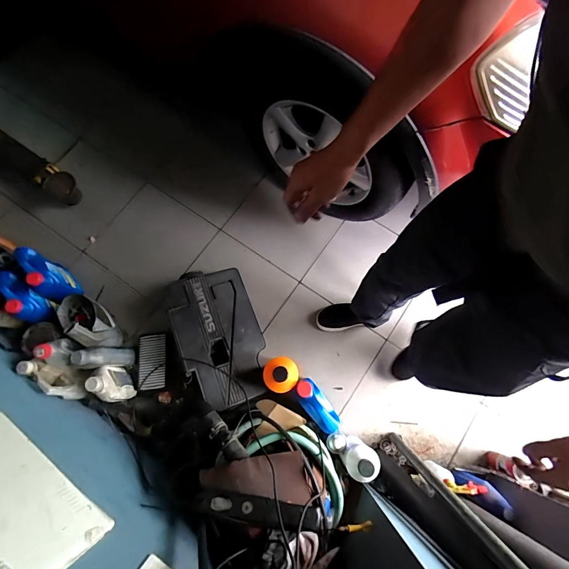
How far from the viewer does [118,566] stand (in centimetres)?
65.2

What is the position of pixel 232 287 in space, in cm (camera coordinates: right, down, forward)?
(-19.7, 1.0, 129.1)

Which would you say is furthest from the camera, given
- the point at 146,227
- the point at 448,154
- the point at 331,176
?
the point at 146,227

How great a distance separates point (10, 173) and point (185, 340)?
0.98 meters

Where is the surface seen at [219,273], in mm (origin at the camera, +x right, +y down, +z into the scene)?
(-245, -39, 1285)

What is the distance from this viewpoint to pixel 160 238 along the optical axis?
1601 millimetres

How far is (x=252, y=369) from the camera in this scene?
1.19 meters

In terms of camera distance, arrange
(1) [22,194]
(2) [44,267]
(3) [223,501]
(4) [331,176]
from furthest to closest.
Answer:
1. (1) [22,194]
2. (2) [44,267]
3. (3) [223,501]
4. (4) [331,176]

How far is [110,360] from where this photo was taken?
1137 mm

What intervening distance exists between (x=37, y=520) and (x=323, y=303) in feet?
3.38

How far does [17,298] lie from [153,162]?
103.3cm

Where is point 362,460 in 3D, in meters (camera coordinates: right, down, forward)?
(0.223, 0.505, 0.968)

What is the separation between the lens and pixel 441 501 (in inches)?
37.95

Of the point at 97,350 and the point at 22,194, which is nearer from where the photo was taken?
the point at 97,350

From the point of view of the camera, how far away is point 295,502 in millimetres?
825

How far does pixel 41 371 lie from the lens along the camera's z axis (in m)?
1.04

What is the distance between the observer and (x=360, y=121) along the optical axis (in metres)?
0.45

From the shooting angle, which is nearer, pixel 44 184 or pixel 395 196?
pixel 395 196

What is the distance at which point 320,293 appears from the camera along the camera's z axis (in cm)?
137.8

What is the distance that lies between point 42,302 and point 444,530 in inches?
55.97

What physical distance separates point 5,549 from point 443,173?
1368mm

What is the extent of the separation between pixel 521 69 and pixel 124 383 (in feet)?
4.58

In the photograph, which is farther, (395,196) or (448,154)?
(395,196)
